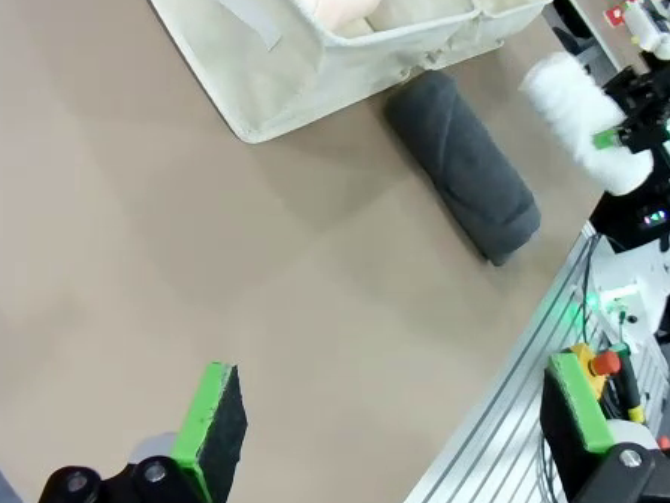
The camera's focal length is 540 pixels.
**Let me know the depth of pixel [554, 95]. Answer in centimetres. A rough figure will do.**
58 centimetres

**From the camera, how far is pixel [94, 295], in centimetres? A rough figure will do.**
33 centimetres

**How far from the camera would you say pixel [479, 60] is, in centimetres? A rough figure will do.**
76 centimetres

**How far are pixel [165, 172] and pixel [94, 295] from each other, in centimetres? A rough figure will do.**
11 centimetres

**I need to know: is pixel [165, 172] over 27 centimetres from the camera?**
Yes

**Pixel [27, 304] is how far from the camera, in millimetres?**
305 millimetres

